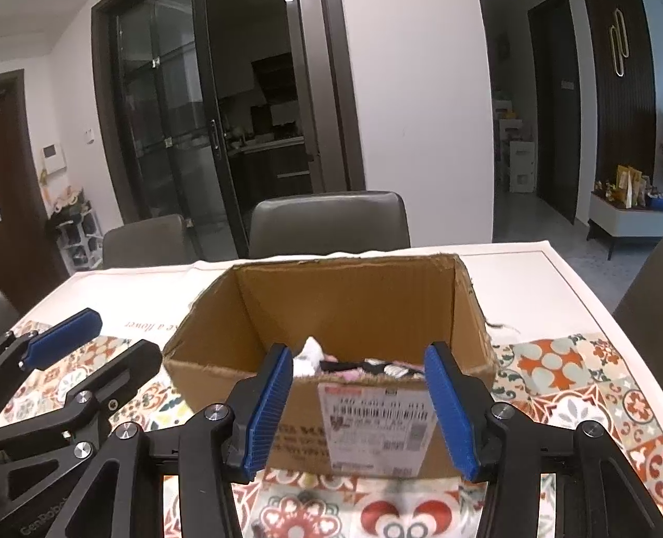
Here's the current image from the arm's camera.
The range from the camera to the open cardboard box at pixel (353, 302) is 31.9 centimeters.
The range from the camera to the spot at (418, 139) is 125.7 centimeters.
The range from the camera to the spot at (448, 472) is 22.1 centimeters.
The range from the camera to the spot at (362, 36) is 107.9 centimeters.
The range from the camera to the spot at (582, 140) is 180.4 centimeters.
